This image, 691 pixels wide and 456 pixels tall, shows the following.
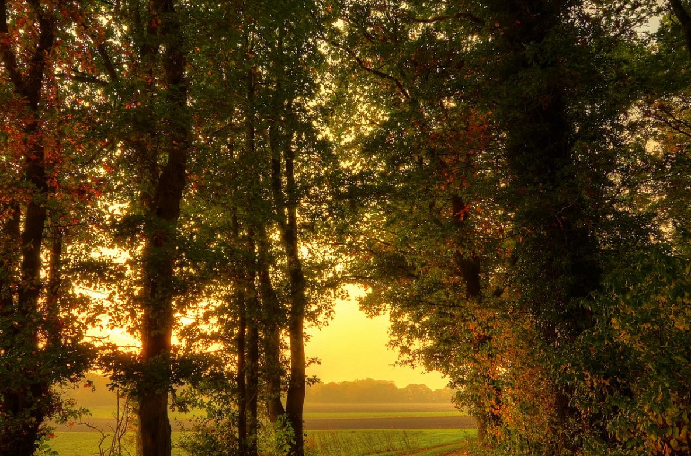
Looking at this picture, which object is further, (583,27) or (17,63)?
(583,27)

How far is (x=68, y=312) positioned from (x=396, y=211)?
42.6ft

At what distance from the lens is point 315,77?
54.0 ft

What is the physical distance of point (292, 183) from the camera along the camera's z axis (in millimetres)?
16020

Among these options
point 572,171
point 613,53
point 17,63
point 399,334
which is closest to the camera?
point 17,63

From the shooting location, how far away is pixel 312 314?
59.1 feet

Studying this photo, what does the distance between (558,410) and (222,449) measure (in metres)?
8.88

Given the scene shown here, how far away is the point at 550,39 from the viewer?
11658 millimetres

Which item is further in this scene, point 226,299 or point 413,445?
point 413,445

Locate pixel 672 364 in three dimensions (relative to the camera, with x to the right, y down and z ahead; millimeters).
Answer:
(4711, 2092, 7215)

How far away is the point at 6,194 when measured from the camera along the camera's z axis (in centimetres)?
771

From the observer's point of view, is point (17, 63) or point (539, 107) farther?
point (539, 107)

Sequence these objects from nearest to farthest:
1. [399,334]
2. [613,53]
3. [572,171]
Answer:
[572,171] → [613,53] → [399,334]

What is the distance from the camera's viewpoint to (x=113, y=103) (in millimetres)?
8277

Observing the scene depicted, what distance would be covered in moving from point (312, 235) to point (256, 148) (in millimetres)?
5171

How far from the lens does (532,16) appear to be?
514 inches

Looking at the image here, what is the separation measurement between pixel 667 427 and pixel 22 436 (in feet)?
36.1

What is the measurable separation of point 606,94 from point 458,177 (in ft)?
12.4

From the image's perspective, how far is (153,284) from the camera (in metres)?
9.06

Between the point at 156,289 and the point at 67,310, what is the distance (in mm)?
1872

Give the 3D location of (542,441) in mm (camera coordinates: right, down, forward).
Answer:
(4720, 5335, 11259)

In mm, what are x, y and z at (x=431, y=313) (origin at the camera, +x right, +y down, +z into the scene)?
(3644, 3963, 20256)

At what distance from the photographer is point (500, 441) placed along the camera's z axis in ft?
42.2
